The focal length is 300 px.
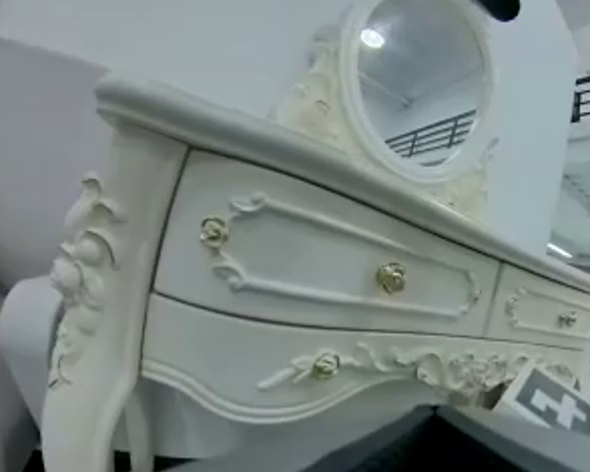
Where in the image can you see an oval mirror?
(422,77)

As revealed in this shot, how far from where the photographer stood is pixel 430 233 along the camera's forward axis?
12.02 inches

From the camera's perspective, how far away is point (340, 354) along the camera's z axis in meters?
0.282

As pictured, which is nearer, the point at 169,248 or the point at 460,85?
the point at 169,248

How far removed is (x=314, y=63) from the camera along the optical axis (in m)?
0.673

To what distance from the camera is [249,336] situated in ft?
0.850

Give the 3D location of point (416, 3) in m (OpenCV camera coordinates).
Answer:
(0.289, -0.694, 0.727)

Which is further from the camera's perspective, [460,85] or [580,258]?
[580,258]

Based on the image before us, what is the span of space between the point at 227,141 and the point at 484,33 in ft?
3.206

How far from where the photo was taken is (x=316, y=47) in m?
0.678

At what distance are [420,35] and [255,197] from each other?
2.729 feet

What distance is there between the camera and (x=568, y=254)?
4177 millimetres

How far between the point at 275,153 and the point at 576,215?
5.101m

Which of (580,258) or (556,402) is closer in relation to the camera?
(556,402)

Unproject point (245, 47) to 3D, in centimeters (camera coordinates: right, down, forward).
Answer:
(-13.1, -40.7, 65.1)

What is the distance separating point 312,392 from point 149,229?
199 mm

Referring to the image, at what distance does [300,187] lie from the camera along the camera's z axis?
0.847 feet

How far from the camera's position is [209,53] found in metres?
0.637
